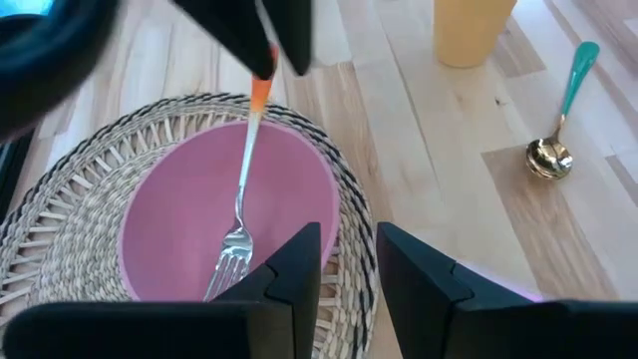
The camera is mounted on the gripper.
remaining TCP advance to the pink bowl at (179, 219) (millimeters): 137
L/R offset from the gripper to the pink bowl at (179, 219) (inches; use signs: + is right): -5
